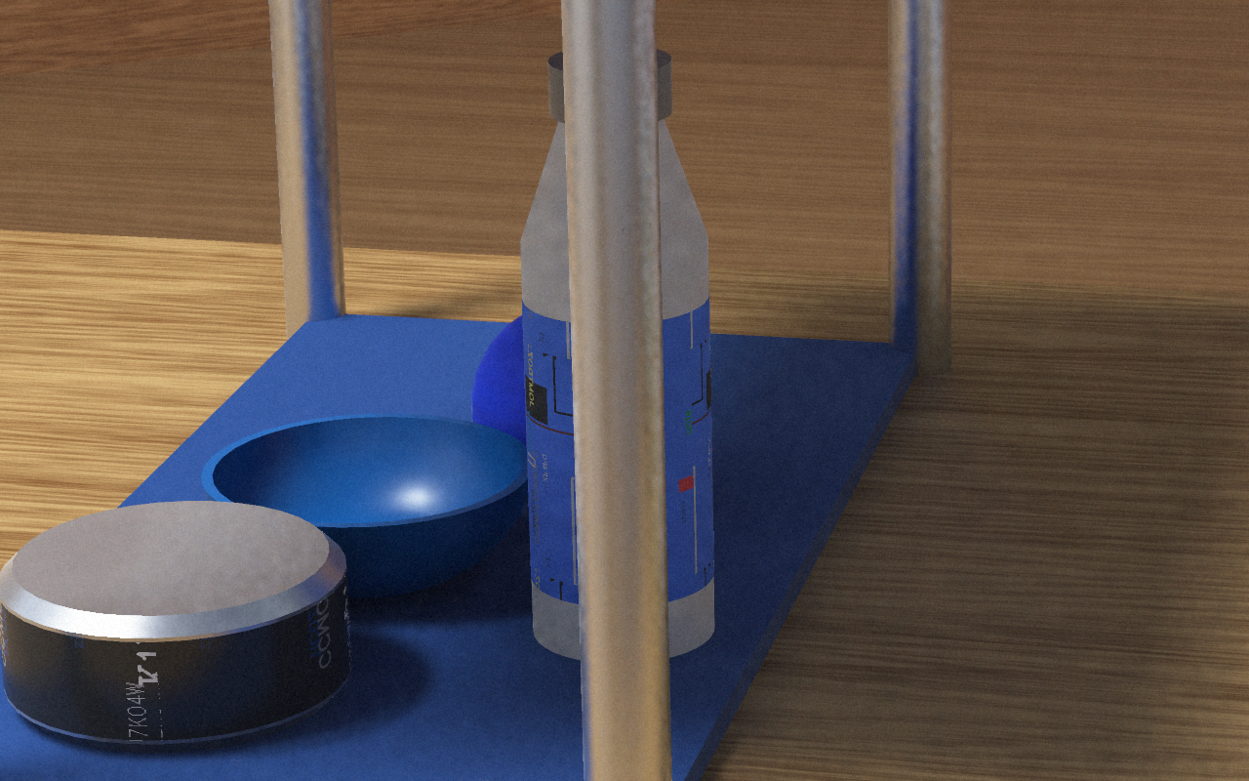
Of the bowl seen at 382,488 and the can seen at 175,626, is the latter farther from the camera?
No
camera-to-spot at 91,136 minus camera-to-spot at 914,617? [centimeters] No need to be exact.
About 306 cm
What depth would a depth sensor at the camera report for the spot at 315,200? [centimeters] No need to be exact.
About 124 cm
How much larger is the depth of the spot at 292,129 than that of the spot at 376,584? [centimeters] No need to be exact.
About 22 cm
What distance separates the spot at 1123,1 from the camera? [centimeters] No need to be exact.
About 455 cm
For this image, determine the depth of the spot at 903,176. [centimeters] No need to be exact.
About 119 cm
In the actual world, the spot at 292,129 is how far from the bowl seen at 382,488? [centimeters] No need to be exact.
About 20 cm
